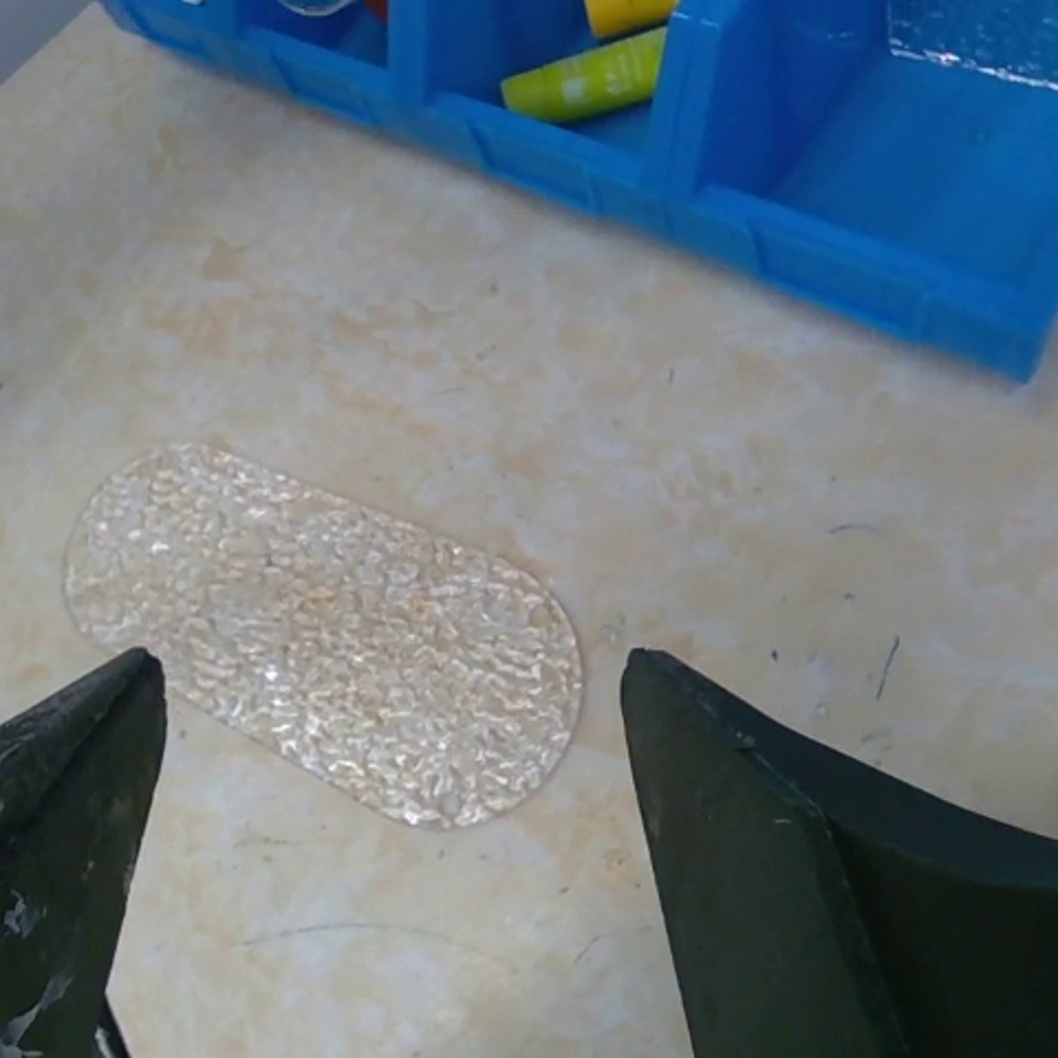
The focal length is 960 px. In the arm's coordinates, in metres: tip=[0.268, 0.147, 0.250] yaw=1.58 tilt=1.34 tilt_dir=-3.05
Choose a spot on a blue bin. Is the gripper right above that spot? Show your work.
Blue bin: at (900, 153)
Going straight down, the gripper lands at: (626, 861)
Gap right in the picture ≈ 0.150 m
Gap up in the picture ≈ 0.289 m
Picture right, in the arm's axes = (cos(yaw), sin(yaw)) = (cos(1.58), sin(1.58)) = (-0.009, 1.000)
Picture up, in the arm's axes = (-sin(yaw), cos(yaw)) = (-1.000, -0.009)
Move = gap right * picture right + gap up * picture up = 0.150 * (-0.009, 1.000) + 0.289 * (-1.000, -0.009) = (-0.290, 0.147) m
Goal = tip + move = (0.268, 0.147) + (-0.290, 0.147) = (-0.022, 0.294) m
Length of the move = sqrt((-0.290)^2 + 0.147^2) = 0.325 m
Lined up (within 0.02 m)? 0.325 >= 0.02, so no
